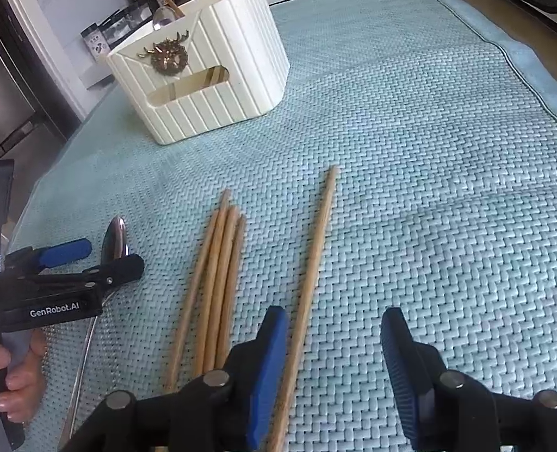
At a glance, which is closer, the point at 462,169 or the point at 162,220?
the point at 462,169

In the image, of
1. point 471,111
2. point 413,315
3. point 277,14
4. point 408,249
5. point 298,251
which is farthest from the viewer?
point 277,14

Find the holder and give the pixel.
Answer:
(202, 79)

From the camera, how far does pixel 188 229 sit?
10.21 inches

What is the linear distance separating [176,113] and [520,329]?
0.346 meters

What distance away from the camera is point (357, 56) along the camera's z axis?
1.141 ft

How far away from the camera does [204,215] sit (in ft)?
0.857

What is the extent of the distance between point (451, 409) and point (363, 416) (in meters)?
0.089

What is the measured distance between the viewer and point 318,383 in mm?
153

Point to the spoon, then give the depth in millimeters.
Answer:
[114,238], 256 millimeters

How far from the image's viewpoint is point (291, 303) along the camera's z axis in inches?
7.31

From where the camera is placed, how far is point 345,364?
15.3 cm

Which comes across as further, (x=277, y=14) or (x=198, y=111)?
(x=277, y=14)

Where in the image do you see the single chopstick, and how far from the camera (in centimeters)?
[305,279], 18.7 centimeters

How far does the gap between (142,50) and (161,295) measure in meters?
0.221

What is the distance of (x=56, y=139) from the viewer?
35.55 inches

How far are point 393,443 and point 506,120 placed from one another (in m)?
0.241

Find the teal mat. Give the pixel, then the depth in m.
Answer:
(475, 176), 0.190 m

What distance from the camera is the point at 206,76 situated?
292 mm

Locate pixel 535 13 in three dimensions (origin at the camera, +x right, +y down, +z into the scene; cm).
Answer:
(35.8, -32.1, 30.5)

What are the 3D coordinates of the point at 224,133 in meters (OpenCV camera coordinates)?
(-0.058, -0.095, 0.335)
